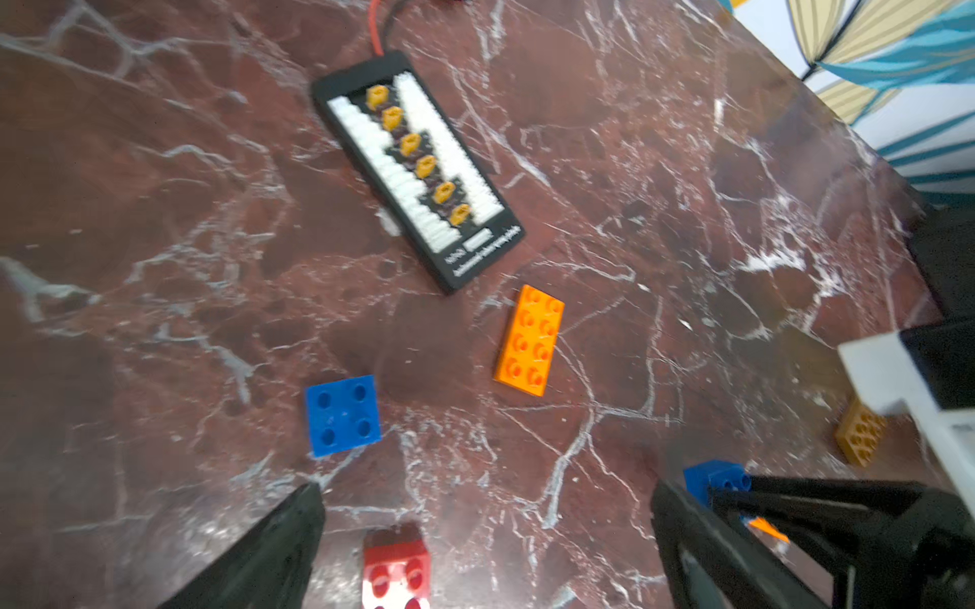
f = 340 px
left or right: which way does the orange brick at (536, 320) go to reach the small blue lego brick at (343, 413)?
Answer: left
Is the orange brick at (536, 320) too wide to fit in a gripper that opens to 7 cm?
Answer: No
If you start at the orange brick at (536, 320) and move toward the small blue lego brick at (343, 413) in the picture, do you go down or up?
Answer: down
